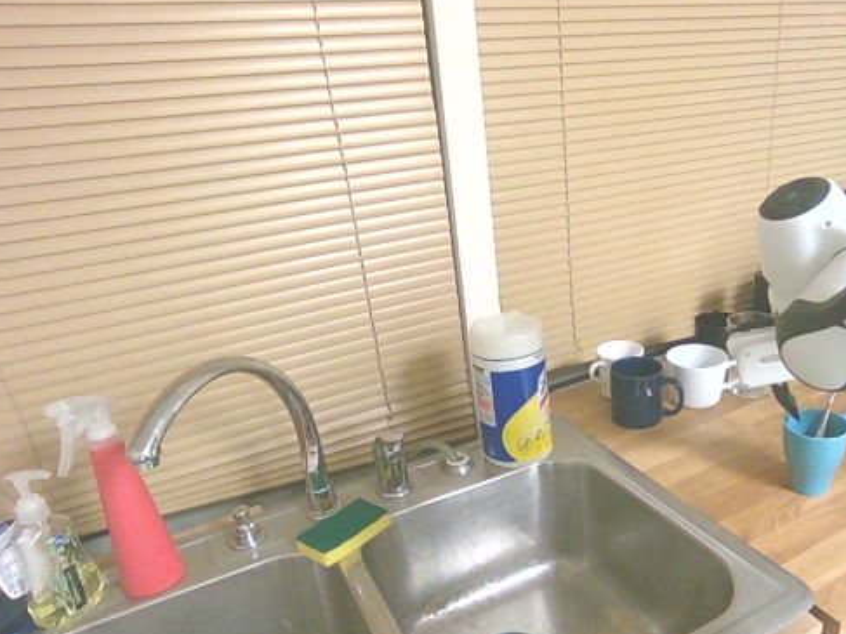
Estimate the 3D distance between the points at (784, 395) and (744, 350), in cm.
10.5
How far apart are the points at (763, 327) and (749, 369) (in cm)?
5.8
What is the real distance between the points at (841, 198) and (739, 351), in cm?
21.7
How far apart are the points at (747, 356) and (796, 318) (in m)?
0.198
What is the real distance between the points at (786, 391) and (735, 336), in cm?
11.2
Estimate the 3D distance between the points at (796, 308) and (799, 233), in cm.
8.2
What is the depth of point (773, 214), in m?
0.661
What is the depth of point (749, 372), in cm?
82.6
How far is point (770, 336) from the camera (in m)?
0.793
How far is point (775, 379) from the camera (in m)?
0.830
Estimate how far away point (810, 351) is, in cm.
60.7
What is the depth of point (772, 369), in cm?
81.8
